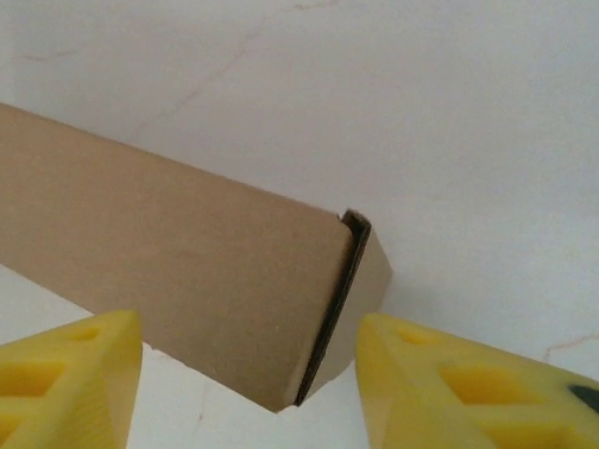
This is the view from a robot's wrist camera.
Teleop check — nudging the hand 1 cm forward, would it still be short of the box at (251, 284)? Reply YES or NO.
YES
